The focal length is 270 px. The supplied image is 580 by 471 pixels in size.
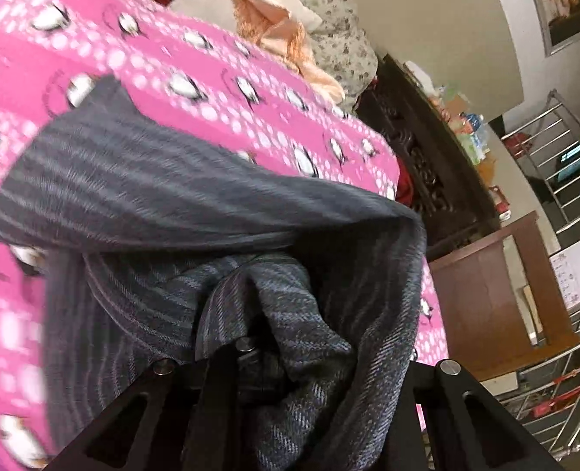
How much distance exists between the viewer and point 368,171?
0.529 meters

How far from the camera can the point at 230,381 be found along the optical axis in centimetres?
7.0

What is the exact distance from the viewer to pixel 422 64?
113.9 centimetres

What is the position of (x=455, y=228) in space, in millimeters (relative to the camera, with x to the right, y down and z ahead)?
(531, -21, 746)

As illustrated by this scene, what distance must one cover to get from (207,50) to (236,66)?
50 mm

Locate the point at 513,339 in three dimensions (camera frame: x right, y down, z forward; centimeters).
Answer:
(56.5, 27.0, 46.5)

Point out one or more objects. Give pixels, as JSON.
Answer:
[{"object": "grey striped garment", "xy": [205, 191]}]

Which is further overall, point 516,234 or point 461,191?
point 461,191

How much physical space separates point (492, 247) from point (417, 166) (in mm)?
438

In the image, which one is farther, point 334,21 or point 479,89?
point 479,89

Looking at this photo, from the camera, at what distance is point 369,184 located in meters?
0.512

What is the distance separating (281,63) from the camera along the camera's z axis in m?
0.460

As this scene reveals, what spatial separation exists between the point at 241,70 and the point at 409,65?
1.245m

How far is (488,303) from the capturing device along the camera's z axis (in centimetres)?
54.2

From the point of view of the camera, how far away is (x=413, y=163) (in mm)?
904

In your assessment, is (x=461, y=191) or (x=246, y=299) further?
(x=461, y=191)

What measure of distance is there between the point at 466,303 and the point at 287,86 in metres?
0.664

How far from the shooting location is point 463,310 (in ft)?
1.897
